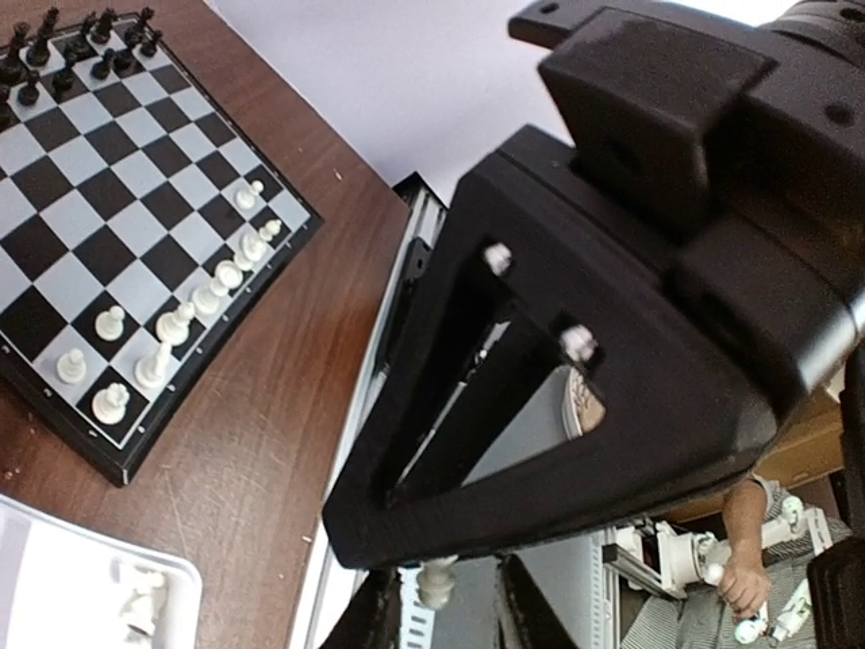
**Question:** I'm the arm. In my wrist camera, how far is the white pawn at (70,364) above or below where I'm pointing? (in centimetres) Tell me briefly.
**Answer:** 0.2 centimetres up in the wrist view.

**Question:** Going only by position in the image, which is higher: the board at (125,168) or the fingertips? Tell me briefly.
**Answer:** The board at (125,168) is higher in the image.

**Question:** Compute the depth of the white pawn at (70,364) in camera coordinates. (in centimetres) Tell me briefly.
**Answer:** It's roughly 17.6 centimetres from the lens.

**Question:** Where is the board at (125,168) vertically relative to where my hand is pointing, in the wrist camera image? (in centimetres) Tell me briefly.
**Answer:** About 9.1 centimetres up.

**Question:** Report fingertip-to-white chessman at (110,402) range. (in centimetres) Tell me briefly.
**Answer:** Roughly 18.9 centimetres.

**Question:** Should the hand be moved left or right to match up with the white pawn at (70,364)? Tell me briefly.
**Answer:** Left for the white pawn at (70,364).

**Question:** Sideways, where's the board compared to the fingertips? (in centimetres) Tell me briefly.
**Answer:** Something like 21.5 centimetres left.

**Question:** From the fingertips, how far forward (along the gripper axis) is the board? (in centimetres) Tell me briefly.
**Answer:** The board is 19.7 centimetres ahead.

